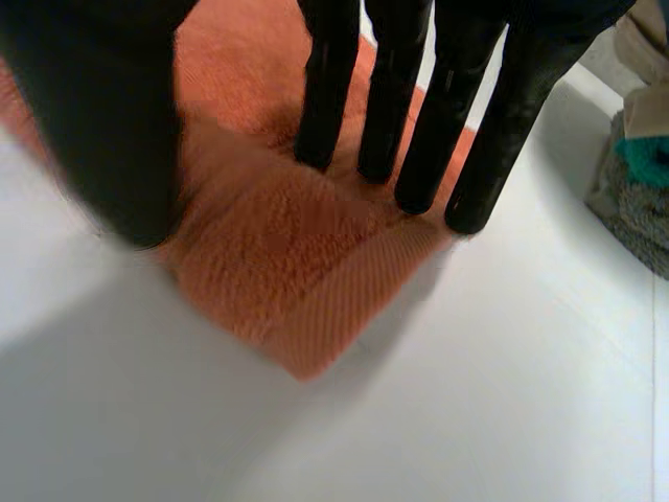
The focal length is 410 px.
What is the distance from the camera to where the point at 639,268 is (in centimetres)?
25.9

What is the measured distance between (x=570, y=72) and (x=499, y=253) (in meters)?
0.458

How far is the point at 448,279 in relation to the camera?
6.83 inches

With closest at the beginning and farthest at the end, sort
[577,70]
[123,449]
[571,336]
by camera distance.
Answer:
[123,449]
[571,336]
[577,70]

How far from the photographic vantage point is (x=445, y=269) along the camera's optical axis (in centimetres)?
17.7

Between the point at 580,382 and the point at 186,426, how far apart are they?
158 millimetres

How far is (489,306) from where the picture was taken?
0.576ft

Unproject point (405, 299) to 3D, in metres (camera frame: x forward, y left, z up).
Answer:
(0.156, -0.028, -0.020)

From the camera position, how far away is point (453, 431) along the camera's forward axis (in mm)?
134

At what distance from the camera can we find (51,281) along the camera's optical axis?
0.108 m

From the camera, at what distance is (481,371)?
0.153 metres

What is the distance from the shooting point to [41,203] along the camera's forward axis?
0.119 meters

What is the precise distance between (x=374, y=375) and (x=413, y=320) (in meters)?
0.030

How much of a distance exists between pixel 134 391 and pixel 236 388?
0.026 m

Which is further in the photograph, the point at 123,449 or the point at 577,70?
the point at 577,70

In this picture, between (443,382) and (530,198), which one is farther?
(530,198)

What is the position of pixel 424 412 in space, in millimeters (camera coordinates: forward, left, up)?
(133, -31, -54)
